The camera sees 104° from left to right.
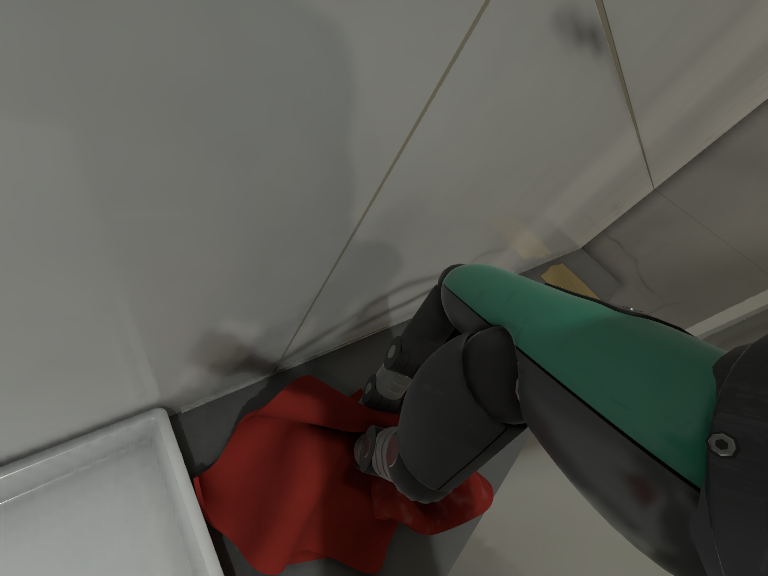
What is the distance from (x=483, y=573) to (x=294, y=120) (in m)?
1.054

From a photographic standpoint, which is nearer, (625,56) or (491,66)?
(491,66)

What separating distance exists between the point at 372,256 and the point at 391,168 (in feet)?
0.221

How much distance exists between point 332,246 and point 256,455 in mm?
145

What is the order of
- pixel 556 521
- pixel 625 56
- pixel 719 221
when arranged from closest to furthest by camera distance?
pixel 625 56
pixel 556 521
pixel 719 221

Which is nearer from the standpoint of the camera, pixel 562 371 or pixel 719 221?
pixel 562 371

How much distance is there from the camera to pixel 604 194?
530mm

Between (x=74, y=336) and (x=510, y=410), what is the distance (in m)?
0.149

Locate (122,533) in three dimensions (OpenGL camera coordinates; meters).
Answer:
(-0.138, -0.130, -0.158)

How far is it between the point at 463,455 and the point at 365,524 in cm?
15.3

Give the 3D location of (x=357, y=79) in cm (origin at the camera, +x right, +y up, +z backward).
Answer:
(-0.8, 6.4, -9.2)

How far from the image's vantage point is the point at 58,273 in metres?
0.086

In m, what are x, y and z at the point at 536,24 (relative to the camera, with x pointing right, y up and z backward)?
(0.060, 0.103, -0.117)

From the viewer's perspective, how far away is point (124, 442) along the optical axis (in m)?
0.175

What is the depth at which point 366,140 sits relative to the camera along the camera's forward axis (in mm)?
114

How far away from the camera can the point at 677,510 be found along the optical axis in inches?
2.04

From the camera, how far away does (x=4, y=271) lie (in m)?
0.077

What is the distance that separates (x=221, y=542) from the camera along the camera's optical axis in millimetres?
177

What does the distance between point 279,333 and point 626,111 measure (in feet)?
1.108

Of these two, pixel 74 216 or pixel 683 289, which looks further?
pixel 683 289

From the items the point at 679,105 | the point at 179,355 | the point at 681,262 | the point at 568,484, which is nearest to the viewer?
the point at 179,355

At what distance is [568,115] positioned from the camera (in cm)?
19.7

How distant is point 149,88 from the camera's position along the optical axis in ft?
0.216
